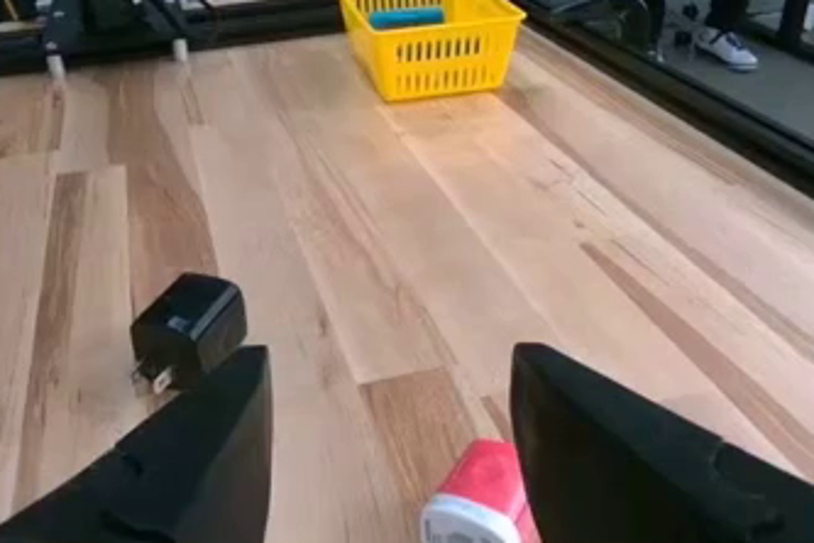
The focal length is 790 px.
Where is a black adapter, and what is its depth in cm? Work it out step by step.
Pixel: (184, 326)
Edges: (143, 377), (236, 283)
Apparent span = √((236 - 143)² + (377 - 283)²) = 132 px
Actual span ≈ 5.4 cm
Depth = focal length × actual span / apparent span = 790 × 5.4 / 132 = 32.3 cm
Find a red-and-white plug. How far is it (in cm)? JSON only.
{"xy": [475, 517], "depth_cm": 22.1}
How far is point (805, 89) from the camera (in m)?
3.283
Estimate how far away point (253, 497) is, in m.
0.087
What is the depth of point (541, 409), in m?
0.093
